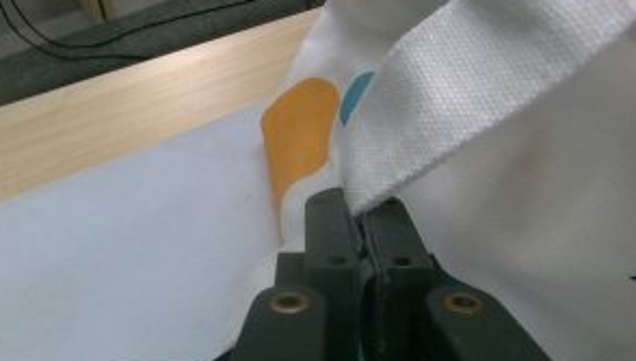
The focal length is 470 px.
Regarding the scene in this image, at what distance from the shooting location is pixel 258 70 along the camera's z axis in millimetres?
365

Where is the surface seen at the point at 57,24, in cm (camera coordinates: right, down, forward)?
(-75.7, -45.2, 134.4)

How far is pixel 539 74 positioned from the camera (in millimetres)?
82

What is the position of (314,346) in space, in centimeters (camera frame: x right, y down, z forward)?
(0.0, 2.2, 6.1)

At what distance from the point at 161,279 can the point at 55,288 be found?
0.052 metres

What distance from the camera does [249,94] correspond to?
0.347 meters

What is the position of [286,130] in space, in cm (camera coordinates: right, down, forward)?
(-1.7, -2.7, 25.7)

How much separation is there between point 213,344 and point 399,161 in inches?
6.43

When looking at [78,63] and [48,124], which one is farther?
[78,63]

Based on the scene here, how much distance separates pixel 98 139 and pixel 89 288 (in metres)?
0.116

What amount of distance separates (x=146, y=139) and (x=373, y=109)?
9.52 inches

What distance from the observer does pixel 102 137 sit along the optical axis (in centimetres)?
30.7

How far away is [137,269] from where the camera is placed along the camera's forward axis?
239 mm

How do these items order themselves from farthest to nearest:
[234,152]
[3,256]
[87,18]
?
1. [87,18]
2. [234,152]
3. [3,256]

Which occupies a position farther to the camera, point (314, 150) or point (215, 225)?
point (215, 225)

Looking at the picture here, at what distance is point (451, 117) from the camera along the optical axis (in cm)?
8.9

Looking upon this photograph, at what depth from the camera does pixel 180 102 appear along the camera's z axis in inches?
13.17

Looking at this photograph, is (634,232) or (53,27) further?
(53,27)

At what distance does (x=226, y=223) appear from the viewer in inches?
10.29

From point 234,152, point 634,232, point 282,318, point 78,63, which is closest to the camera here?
point 282,318

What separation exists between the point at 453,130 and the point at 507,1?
2.4 cm

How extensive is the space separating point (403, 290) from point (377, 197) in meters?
0.026

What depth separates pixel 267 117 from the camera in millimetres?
275
